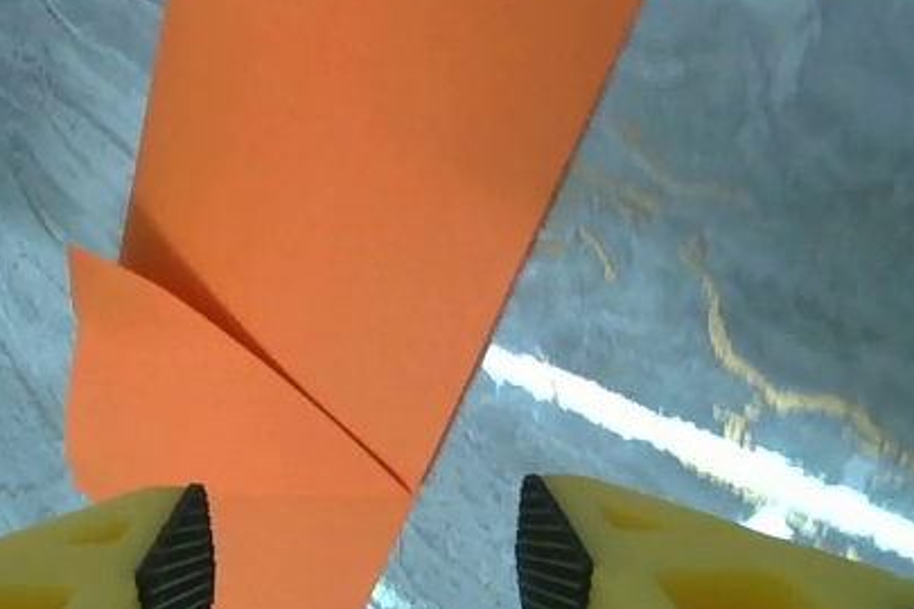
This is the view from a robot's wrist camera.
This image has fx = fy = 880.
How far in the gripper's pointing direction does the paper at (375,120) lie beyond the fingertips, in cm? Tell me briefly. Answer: Estimated 7 cm.
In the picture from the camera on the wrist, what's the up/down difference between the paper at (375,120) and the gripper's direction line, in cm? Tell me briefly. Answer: Jog 2 cm up.
